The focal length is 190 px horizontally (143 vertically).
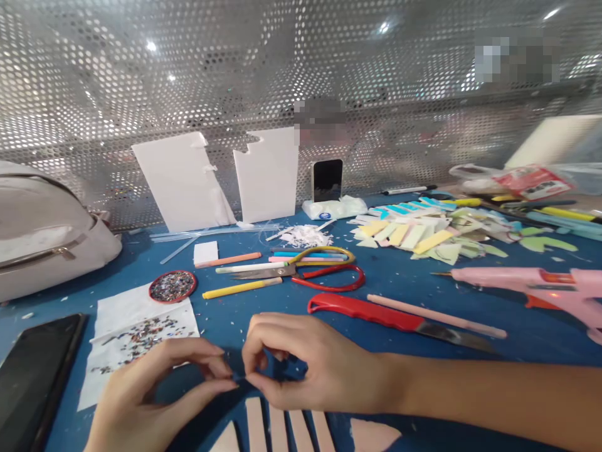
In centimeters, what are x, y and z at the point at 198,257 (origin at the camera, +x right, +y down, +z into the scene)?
(-19.5, 8.2, 34.0)

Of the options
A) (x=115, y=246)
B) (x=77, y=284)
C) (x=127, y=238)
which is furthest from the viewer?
(x=127, y=238)

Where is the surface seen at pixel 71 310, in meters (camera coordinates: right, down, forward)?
(-0.335, 0.171, 0.208)

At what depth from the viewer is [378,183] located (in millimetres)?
641

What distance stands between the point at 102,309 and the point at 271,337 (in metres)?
0.274

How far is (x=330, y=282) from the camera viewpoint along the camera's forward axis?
0.324m

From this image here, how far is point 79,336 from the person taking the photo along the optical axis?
0.183 meters

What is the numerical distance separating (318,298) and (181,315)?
0.191 m

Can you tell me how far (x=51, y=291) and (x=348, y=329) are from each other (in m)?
0.469

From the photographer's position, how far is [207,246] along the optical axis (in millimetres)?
368

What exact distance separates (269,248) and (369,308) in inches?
7.40

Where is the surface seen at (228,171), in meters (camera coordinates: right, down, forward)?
(-0.162, -0.167, 0.416)

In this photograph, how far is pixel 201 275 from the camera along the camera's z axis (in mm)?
302

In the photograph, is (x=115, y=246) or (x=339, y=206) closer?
(x=115, y=246)

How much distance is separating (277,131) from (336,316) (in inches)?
16.68

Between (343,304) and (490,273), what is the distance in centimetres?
18.9

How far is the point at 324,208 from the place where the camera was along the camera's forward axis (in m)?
0.495

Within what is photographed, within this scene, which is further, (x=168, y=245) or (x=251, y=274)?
(x=168, y=245)

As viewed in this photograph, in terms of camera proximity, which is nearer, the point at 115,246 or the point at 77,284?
the point at 77,284

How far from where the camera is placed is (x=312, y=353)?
0.160 meters

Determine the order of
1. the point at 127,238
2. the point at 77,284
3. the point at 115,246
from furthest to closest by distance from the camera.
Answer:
the point at 127,238, the point at 115,246, the point at 77,284

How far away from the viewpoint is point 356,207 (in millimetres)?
509

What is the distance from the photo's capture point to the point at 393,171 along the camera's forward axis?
0.673 metres
